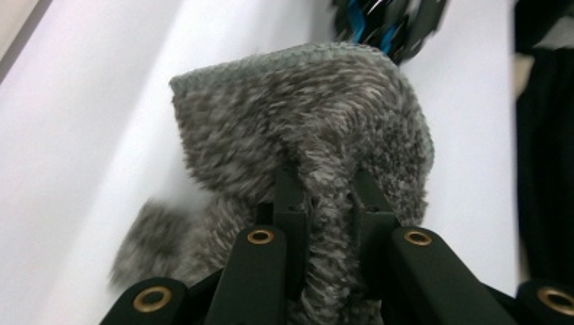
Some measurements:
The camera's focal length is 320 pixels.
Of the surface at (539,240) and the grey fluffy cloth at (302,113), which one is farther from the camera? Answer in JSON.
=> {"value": "surface at (539,240)"}
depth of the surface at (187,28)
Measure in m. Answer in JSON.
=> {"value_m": 0.213}
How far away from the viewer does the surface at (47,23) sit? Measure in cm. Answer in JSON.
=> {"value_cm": 21.1}
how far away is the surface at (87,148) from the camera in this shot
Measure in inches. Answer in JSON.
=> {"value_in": 7.3}
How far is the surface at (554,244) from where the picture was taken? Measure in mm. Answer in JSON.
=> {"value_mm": 235}
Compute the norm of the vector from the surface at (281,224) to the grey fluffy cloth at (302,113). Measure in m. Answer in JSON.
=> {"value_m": 0.035}
